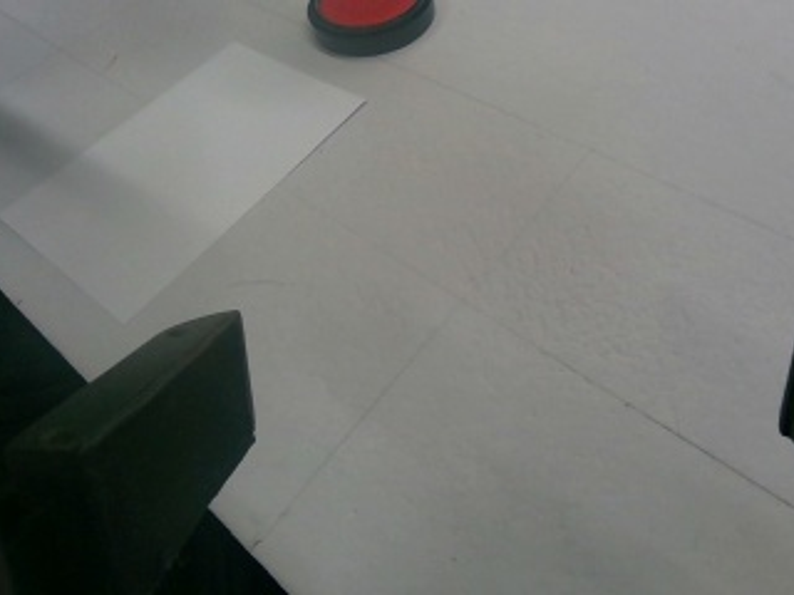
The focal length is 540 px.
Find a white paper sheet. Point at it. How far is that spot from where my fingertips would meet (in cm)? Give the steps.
Where the fingertips would meet: at (508, 328), depth: about 11.2 cm
White paper sheet: at (127, 214), depth: about 24.3 cm
Forward = object depth - fingertip depth = 24.3 - 11.2 = 13.1 cm
Right of the fingertips: about -16.2 cm
Down from the fingertips: about -4.4 cm
Distance = sqrt(forward^2 + right^2 + down^2) = sqrt(13.1^2 + (-16.2)^2 + (-4.4)^2) = 21.3 cm
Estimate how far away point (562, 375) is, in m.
0.183
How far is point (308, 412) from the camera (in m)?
0.186
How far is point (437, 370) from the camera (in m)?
0.189
